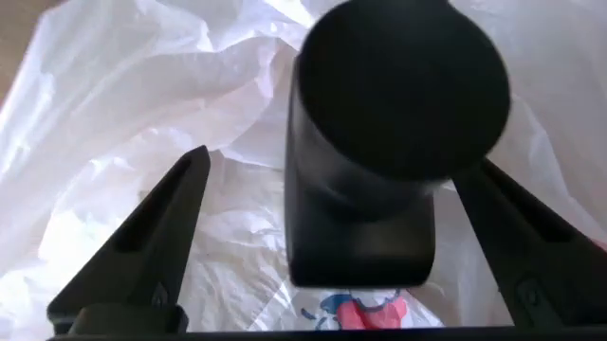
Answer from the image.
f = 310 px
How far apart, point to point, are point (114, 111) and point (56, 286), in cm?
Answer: Looks like 8.3 centimetres.
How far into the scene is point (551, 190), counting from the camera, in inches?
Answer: That's 6.9 inches.
